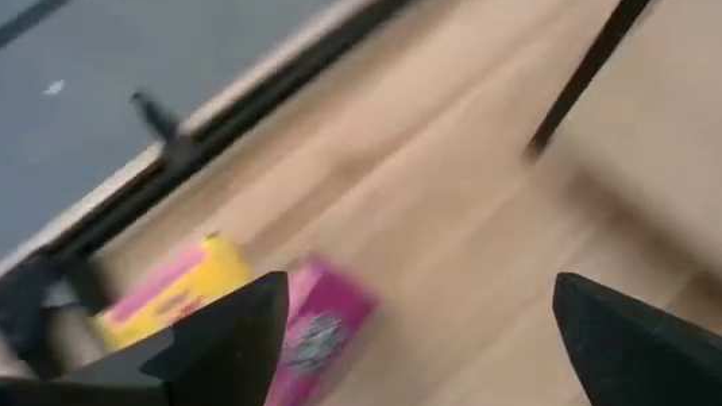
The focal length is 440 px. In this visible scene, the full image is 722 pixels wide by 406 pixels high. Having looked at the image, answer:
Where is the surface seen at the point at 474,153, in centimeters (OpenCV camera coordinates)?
(9.3, -4.1, 35.4)

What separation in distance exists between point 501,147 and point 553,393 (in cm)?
19.1

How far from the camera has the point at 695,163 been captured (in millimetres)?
290

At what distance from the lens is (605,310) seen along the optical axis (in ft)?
0.27

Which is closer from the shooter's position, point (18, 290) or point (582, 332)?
point (582, 332)

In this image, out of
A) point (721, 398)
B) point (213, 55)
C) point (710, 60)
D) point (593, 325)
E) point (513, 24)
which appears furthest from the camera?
point (213, 55)

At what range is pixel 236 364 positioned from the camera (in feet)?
0.25

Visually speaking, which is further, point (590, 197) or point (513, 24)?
point (513, 24)

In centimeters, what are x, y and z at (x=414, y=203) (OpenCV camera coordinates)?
(4.4, 0.0, 34.8)

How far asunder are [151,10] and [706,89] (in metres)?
1.68

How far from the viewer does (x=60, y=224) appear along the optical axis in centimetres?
35.9

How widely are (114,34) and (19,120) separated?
414 millimetres

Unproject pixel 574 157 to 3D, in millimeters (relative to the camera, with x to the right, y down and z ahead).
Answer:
(172, -37, 344)

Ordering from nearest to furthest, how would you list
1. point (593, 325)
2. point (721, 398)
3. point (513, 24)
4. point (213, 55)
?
point (721, 398) < point (593, 325) < point (513, 24) < point (213, 55)

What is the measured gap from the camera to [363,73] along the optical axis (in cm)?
38.4

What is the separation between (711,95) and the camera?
11.90 inches

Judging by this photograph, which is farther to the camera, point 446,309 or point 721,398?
point 446,309

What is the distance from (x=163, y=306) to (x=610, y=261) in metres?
0.30

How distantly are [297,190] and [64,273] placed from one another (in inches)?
7.36

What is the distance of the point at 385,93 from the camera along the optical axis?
14.86 inches

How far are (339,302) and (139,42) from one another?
1.61 metres

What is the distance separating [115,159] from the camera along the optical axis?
1.42 meters

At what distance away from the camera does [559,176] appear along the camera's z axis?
0.34 metres
